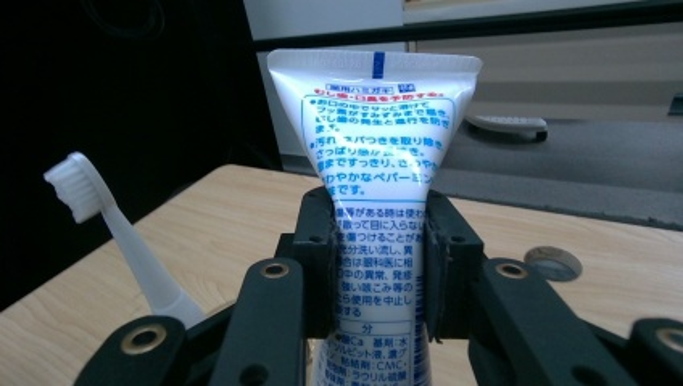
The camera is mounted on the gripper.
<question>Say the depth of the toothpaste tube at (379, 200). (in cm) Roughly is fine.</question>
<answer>9 centimeters.</answer>
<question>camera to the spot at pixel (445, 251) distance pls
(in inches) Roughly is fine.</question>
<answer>3 inches.</answer>
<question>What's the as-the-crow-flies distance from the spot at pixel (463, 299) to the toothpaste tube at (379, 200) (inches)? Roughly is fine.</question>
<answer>1 inch.</answer>
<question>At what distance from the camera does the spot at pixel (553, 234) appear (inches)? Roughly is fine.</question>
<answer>15 inches.</answer>
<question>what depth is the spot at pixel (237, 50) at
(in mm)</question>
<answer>1378 millimeters.</answer>
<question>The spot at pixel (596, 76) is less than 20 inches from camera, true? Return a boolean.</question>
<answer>False</answer>
